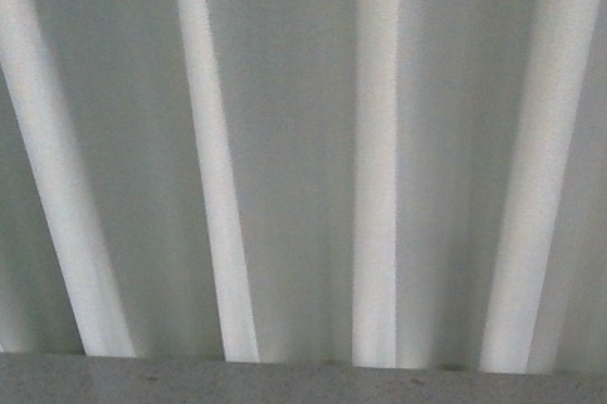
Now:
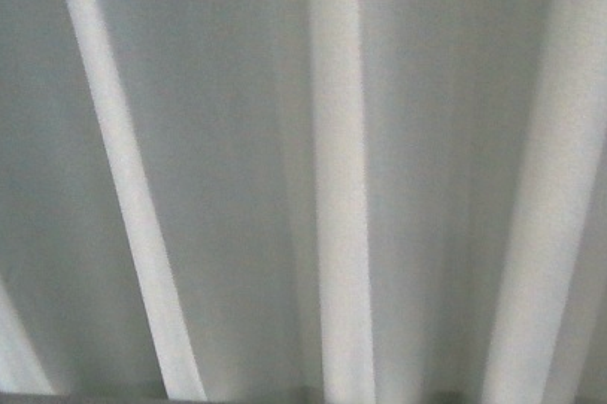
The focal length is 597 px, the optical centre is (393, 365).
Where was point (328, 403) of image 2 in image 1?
[356, 364]
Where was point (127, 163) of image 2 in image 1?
[219, 166]
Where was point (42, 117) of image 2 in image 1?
[149, 134]
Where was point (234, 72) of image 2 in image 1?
[299, 102]
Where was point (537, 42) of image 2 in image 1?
[520, 83]
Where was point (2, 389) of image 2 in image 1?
[91, 353]
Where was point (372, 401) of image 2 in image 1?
[392, 362]
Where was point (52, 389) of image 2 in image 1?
[134, 353]
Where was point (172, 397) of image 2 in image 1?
[230, 359]
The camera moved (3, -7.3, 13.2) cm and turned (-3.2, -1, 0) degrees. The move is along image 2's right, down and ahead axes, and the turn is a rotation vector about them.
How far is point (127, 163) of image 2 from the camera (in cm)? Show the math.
Match in image 1: (219, 166)
Lens distortion: small
Without the rotation = (219, 166) rotated by (3.2, 1, 0) degrees = (227, 129)
Disparity in x = 227 - 127 = 100 px
Pixels from centre = 227 - 393 = -166 px
Depth = (focal length · move right - pixels from centre · move ahead) / disparity = (597 · 3 - (-166) · 13.2) / 100 = (1791 - (-2191.2)) / 100 = 3982.2 / 100 = 39.8 cm
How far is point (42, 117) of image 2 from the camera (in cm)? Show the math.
Match in image 1: (149, 134)
Lens distortion: small
Without the rotation = (149, 134) rotated by (3.2, 1, 0) degrees = (155, 97)
Disparity in x = 155 - 42 = 113 px
Pixels from centre = 155 - 393 = -238 px
Depth = (focal length · move right - pixels from centre · move ahead) / disparity = (597 · 3 - (-238) · 13.2) / 113 = (1791 - (-3141.6)) / 113 = 4932.6 / 113 = 43.7 cm
